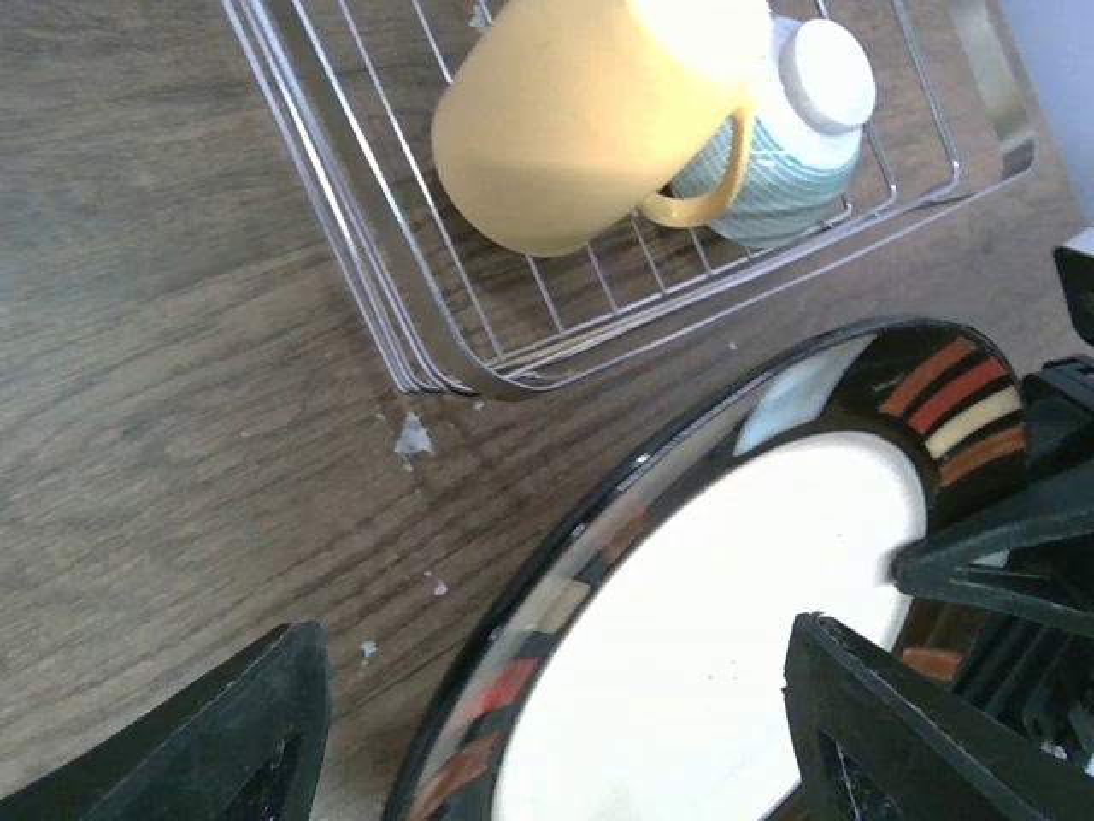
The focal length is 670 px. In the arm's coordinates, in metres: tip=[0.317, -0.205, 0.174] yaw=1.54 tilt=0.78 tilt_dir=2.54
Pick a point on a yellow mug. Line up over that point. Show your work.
Yellow mug: at (583, 101)
Spot straight below the gripper: (490, 641)
Offset right in the image ≈ 0.041 m
Offset up in the image ≈ 0.141 m
Image right, in the arm's axes = (cos(yaw), sin(yaw)) = (cos(1.54), sin(1.54)) = (0.031, 1.000)
Image up, in the arm's axes = (-sin(yaw), cos(yaw)) = (-1.000, 0.031)
Move = offset right · image right + offset up · image up = 0.041 · (0.031, 1.000) + 0.141 · (-1.000, 0.031) = (-0.140, 0.045) m
Target = tip + move = (0.317, -0.205) + (-0.140, 0.045) = (0.177, -0.160) m
Distance to move = √((-0.140)² + 0.045²) = 0.147 m
Lined up before the move (within 0.02 m)? 0.147 ≥ 0.02, so no
